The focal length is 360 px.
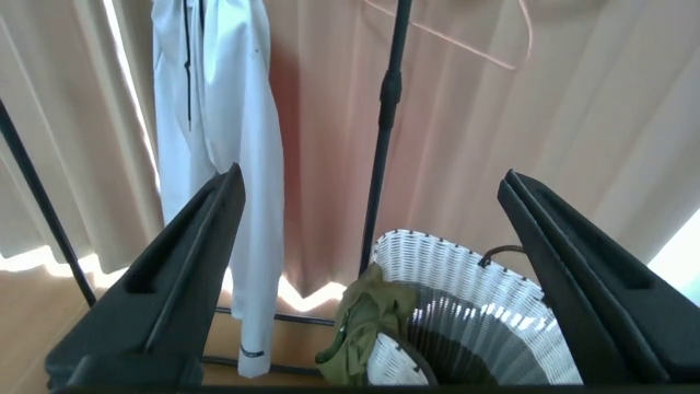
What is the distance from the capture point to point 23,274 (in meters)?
1.10

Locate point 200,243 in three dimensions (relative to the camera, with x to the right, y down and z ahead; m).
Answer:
(-0.047, 0.014, 0.113)

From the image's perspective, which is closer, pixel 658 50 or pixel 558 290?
pixel 558 290

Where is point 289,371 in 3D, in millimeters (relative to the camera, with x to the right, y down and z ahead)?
(-160, 472, 973)

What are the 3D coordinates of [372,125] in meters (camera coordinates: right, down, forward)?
(0.053, -0.159, 0.773)

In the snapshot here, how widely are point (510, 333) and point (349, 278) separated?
496 mm

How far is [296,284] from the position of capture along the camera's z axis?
3.798ft

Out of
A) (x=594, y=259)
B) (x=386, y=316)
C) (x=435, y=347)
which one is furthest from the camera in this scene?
(x=435, y=347)

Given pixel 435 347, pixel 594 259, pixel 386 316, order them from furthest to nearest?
1. pixel 435 347
2. pixel 386 316
3. pixel 594 259

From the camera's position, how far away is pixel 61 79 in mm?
718

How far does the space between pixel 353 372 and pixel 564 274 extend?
0.63 meters

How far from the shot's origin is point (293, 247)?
1054 millimetres

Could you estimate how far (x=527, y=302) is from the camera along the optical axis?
738mm

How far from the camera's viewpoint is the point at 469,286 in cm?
82.0

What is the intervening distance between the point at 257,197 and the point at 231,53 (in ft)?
0.67

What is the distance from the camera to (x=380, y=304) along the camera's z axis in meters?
0.60

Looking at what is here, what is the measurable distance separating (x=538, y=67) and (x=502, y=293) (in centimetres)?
47.4

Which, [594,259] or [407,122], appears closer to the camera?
[594,259]

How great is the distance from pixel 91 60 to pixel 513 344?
1041 mm

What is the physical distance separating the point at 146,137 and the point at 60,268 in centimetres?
64.8

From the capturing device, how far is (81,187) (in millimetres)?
918

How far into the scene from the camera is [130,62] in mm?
712

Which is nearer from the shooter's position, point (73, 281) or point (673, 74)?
point (673, 74)
